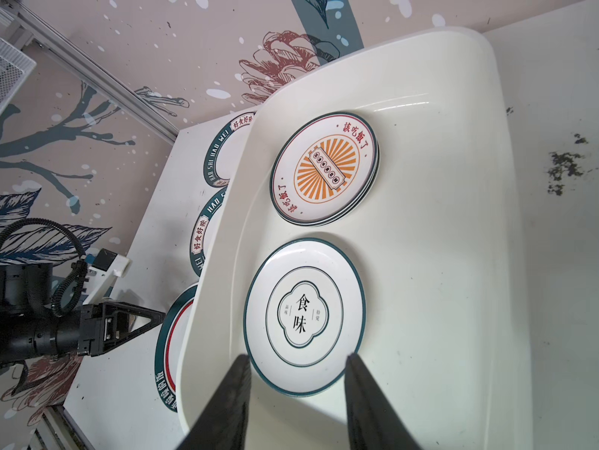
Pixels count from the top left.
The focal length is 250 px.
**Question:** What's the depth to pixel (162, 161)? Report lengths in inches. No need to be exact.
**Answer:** Roughly 31 in.

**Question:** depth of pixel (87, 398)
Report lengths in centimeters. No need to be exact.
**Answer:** I'd say 53 cm.

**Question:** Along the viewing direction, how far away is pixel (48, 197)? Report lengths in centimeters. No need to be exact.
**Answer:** Its depth is about 58 cm.

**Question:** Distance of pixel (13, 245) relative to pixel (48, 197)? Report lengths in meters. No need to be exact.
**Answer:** Around 0.12 m, point to point.

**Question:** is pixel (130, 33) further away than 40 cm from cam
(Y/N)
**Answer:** Y

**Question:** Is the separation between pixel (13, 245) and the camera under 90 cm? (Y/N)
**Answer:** Y

